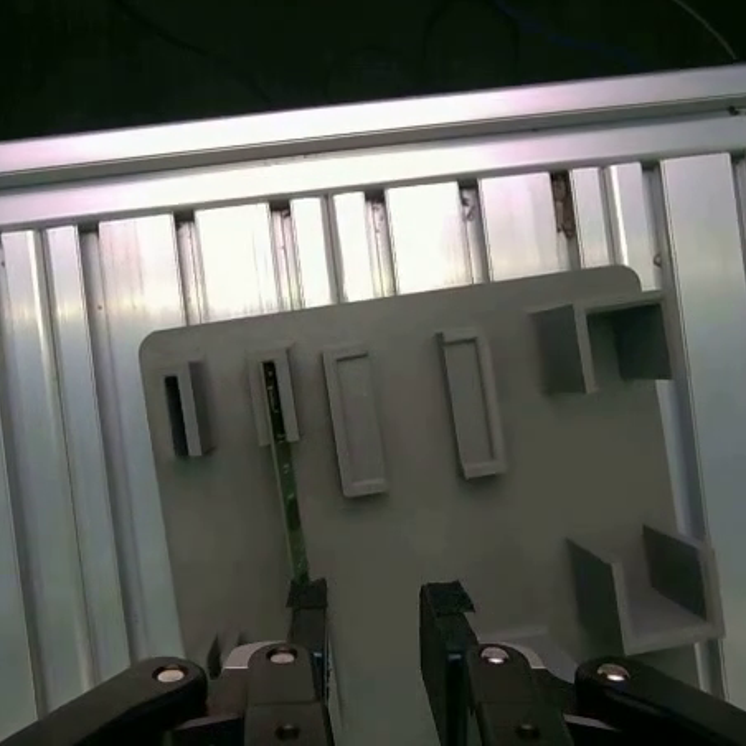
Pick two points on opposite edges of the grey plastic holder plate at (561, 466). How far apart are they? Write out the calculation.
Physical span ≈ 20.6 cm
Opposite edges: (170, 555), (669, 483)
Span in the image = √((669 - 170)² + (555 - 483)²) = 504 px
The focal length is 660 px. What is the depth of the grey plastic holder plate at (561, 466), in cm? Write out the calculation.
Distance from the camera = focal length × physical span / span in the image = 660 × 20.6 / 504 = 27.0 cm
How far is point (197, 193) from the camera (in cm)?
27.2
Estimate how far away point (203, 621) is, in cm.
26.0
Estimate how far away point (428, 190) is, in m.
0.27
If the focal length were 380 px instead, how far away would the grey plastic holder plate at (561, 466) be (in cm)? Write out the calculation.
Distance from the camera = focal length × physical span / span in the image = 380 × 20.6 / 504 = 15.5 cm
